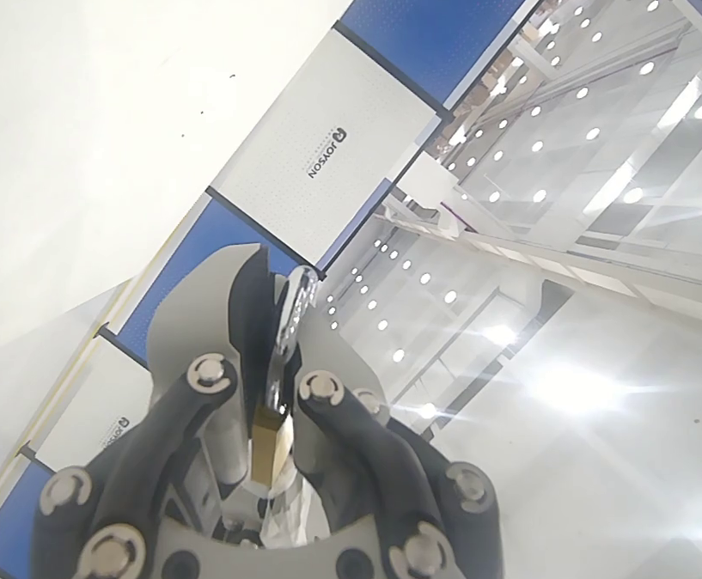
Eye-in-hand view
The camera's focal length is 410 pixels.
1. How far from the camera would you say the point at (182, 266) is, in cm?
343.1 cm
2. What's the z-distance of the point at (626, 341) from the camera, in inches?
181.0 in
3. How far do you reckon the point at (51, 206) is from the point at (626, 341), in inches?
209.6 in
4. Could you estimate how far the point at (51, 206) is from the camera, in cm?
23.9 cm
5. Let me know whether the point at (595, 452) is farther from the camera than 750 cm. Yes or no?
No
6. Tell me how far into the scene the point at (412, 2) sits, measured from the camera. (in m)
2.927 m
